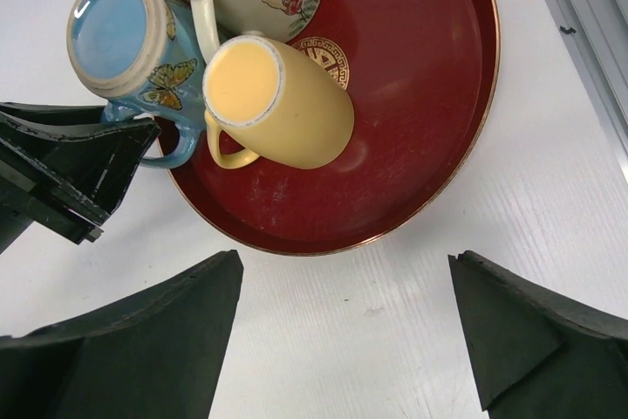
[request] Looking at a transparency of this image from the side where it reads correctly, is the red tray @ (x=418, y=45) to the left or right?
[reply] right
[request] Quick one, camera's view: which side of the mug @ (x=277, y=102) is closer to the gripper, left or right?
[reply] right
